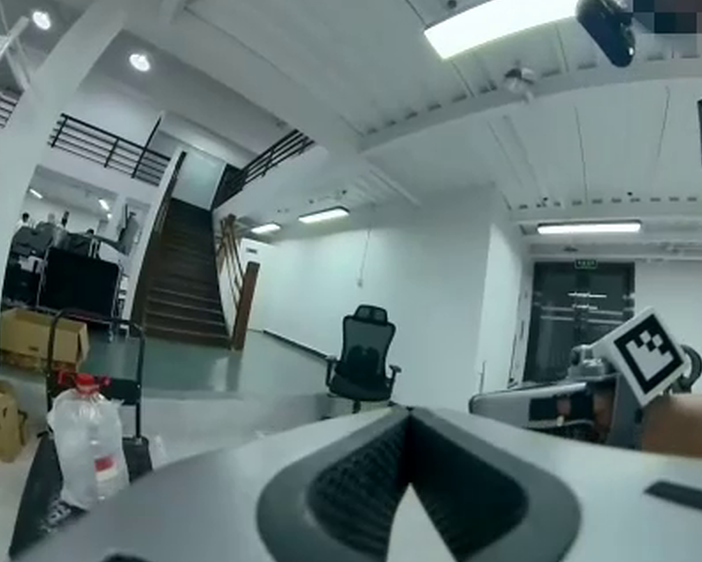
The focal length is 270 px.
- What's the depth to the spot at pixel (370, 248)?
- Close to 4.01 m.
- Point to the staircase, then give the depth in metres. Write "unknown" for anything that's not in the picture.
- (184, 281), 4.31 m
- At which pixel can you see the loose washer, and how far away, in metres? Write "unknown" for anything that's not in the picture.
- unknown
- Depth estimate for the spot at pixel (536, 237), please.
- It's about 3.63 m away.
